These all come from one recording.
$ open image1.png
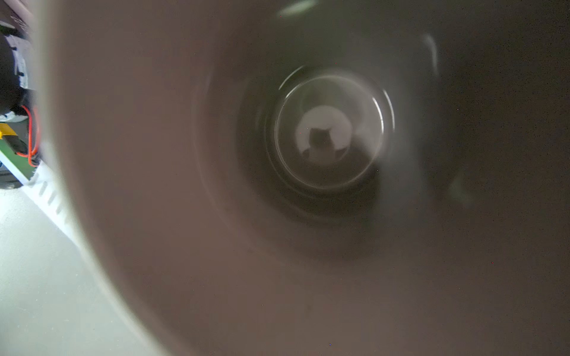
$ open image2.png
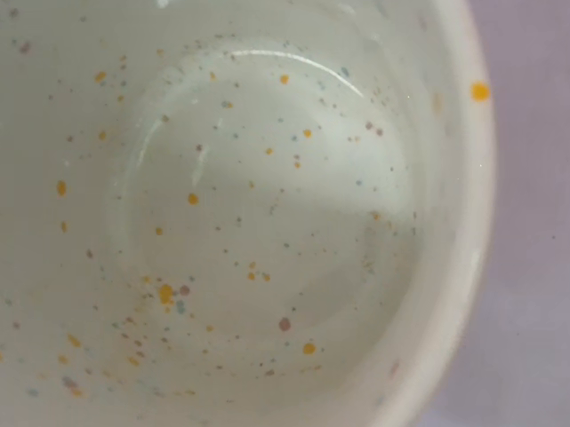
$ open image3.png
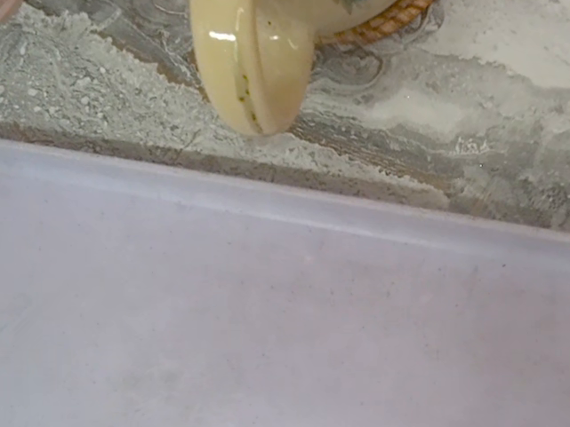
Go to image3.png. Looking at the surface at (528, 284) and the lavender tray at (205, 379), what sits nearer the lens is the surface at (528, 284).
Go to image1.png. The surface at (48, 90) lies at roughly 0.059 m from the camera.
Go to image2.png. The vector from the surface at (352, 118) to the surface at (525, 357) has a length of 0.073 m.
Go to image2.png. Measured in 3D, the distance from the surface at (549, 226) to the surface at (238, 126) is 0.082 m.
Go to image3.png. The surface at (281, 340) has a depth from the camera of 0.215 m.
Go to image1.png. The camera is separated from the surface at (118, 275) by 0.061 m.
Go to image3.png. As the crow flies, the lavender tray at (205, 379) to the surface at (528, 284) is 0.119 m.
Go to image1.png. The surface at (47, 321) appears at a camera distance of 0.207 m.
